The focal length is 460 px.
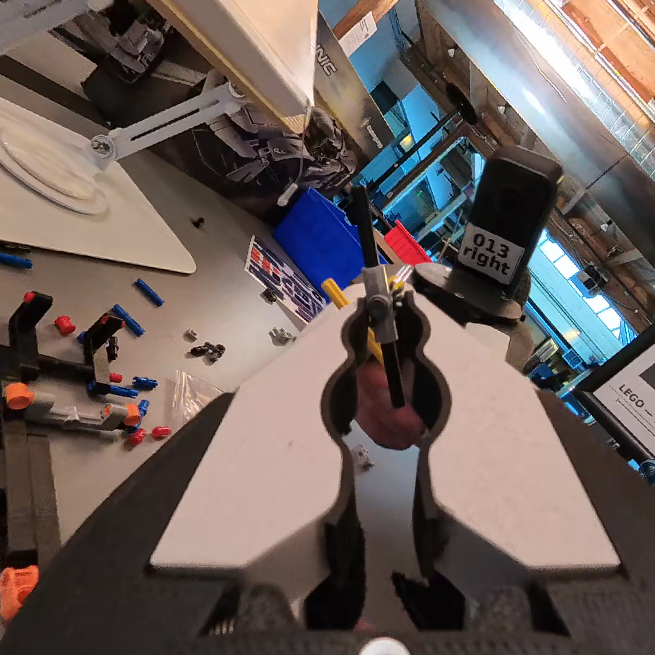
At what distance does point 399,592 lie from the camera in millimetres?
321

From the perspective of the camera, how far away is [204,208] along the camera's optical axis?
24.22 inches

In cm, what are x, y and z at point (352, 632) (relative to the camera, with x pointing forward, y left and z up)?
(5.1, -0.3, -3.5)

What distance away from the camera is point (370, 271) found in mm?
140

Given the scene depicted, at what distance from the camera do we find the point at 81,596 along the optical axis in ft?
0.21

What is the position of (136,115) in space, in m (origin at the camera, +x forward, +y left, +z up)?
(0.566, 0.204, 0.234)

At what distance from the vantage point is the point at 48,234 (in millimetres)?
319

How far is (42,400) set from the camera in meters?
0.21

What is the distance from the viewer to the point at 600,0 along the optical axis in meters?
3.64

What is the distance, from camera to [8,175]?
1.095ft

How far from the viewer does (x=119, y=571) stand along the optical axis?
0.07m

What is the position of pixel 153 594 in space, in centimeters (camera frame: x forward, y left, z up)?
(6.2, 2.2, -3.5)
